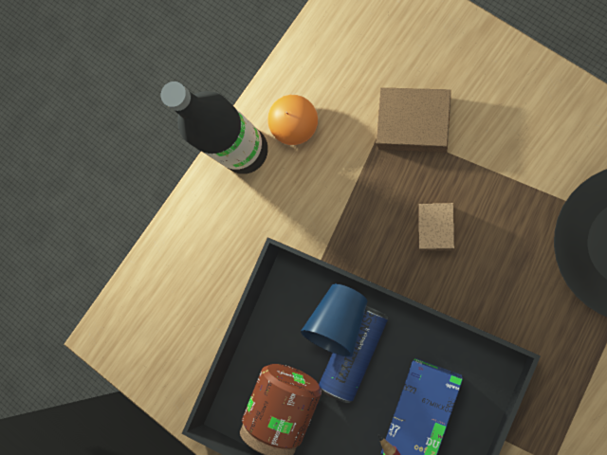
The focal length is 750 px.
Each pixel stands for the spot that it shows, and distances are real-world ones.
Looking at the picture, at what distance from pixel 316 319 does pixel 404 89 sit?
0.355m

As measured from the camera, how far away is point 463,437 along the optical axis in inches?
41.02

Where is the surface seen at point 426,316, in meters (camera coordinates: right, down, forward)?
(0.176, 0.127, 1.070)

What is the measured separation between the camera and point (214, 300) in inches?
44.79

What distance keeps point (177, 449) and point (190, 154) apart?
857mm

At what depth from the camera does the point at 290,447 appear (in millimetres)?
1012

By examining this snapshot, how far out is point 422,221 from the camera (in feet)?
3.445

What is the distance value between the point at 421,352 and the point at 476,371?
8.0 cm

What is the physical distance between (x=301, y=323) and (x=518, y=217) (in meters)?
0.350

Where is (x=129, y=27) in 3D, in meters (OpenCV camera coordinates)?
(-0.497, -0.570, 2.144)

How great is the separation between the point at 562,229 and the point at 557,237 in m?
0.014

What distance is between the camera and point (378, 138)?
1071 mm

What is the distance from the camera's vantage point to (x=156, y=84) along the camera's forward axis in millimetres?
2108

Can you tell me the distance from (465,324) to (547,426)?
0.192 m

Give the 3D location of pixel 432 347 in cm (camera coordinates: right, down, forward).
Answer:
(18.3, 17.1, 106.4)

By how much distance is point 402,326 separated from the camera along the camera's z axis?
1.075 m

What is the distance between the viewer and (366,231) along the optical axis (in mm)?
1104

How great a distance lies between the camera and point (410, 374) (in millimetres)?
994
